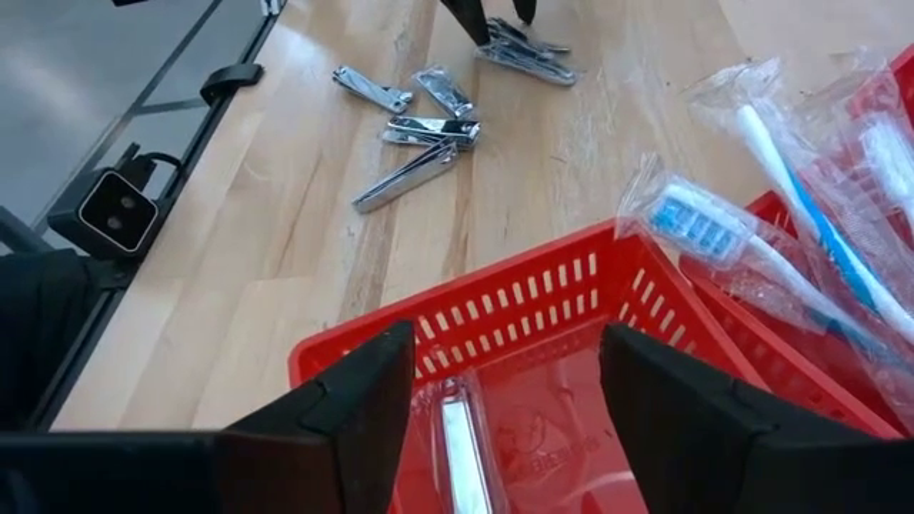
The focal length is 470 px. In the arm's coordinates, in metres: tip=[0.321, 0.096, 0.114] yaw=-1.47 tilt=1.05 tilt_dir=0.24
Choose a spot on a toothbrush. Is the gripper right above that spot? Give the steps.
Toothbrush: at (871, 293)
Spot straight below the gripper: (549, 465)
Error right in the picture ≈ 0.115 m
Error up in the picture ≈ 0.033 m
Picture right, in the arm's axes = (cos(yaw), sin(yaw)) = (cos(-1.47), sin(-1.47)) = (0.101, -0.995)
Picture up, in the arm's axes = (-sin(yaw), cos(yaw)) = (0.995, 0.101)
Move = error right × picture right + error up × picture up = 0.115 × (0.101, -0.995) + 0.033 × (0.995, 0.101) = (0.044, -0.111) m
Target = tip + move = (0.321, 0.096) + (0.044, -0.111) = (0.365, -0.015) m
Distance to move = √(0.044² + (-0.111)²) = 0.119 m
Lined up (within 0.02 m)? 0.119 ≥ 0.02, so no
